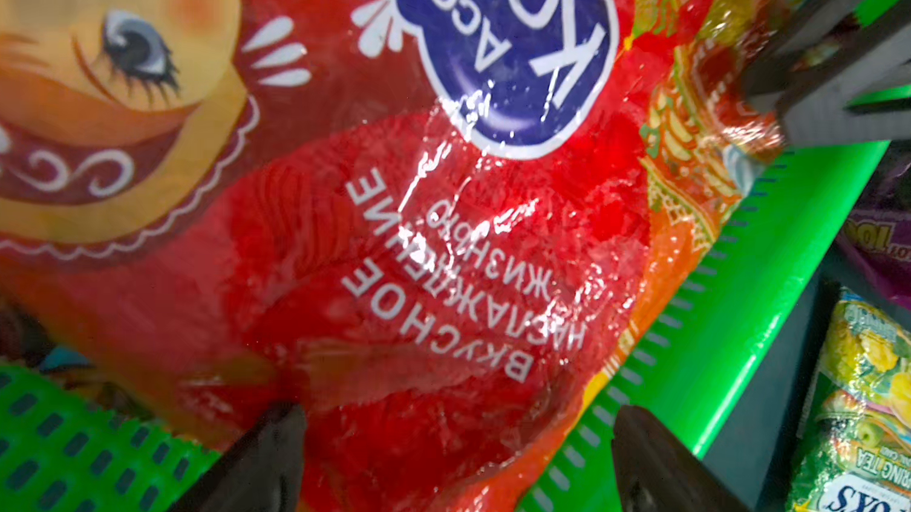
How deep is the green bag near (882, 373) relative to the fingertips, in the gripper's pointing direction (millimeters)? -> 130 mm.
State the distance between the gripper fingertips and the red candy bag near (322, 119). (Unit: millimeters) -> 73 mm.
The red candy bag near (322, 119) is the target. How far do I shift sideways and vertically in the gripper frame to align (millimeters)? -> Left by 27 mm / up by 66 mm.
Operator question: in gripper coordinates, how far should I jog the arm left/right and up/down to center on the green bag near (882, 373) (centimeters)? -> Right by 28 cm / down by 13 cm.
